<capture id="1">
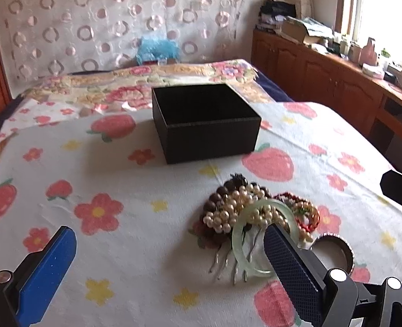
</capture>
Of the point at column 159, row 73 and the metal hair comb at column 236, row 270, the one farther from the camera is the point at column 159, row 73.
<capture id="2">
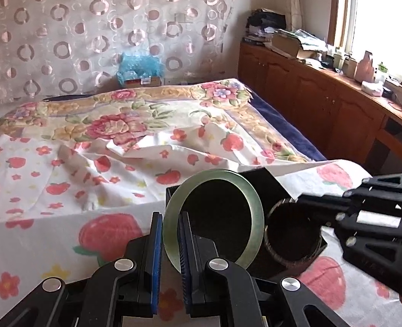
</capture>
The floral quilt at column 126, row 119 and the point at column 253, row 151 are 60.4 centimetres apart.
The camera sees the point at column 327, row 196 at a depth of 18.5 centimetres.
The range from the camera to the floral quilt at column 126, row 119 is 102.2 centimetres.
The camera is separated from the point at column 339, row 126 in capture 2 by 128.4 centimetres.
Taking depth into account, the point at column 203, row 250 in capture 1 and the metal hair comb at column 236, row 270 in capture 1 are 3.6 centimetres apart.
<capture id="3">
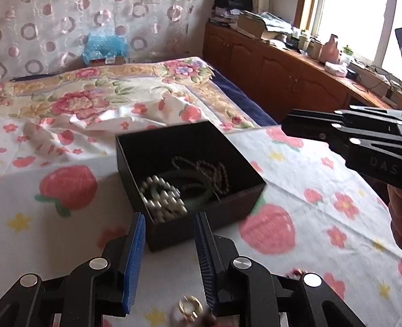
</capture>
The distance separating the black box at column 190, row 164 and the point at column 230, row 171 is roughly 6.0 centimetres.
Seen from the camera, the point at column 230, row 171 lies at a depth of 28.5 centimetres.
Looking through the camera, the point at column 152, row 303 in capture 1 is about 16.2 centimetres away.
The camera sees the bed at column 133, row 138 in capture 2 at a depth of 87.9 centimetres.
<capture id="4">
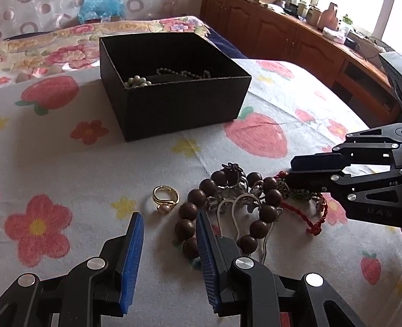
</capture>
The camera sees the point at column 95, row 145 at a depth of 18.9 centimetres.
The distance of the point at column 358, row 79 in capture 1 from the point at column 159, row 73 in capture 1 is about 123.3 centimetres.
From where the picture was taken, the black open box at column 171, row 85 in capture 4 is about 17.6 centimetres away.
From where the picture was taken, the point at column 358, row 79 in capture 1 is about 111.7 centimetres away.
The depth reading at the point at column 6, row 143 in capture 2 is 69.3 centimetres.
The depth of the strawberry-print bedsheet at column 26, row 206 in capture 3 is 21.3 centimetres.
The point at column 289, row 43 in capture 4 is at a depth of 131.7 centimetres.
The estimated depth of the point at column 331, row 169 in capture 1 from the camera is 31.4 centimetres.
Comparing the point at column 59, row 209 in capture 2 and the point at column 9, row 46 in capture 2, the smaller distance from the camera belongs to the point at column 59, row 209 in capture 2.
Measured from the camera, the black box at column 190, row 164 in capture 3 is 31.6 centimetres away.
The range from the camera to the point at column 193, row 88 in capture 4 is 19.0 centimetres.
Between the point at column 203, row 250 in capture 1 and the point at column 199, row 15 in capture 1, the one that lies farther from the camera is the point at column 199, row 15 in capture 1.
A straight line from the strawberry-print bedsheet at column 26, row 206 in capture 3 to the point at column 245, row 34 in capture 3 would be 188.0 centimetres long.
